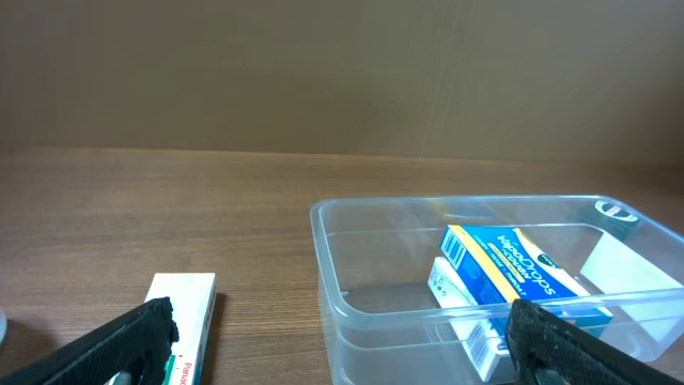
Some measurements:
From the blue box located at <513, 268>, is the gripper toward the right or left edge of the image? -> left
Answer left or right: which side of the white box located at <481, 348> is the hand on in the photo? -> left
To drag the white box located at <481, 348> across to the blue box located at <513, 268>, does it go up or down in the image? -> up
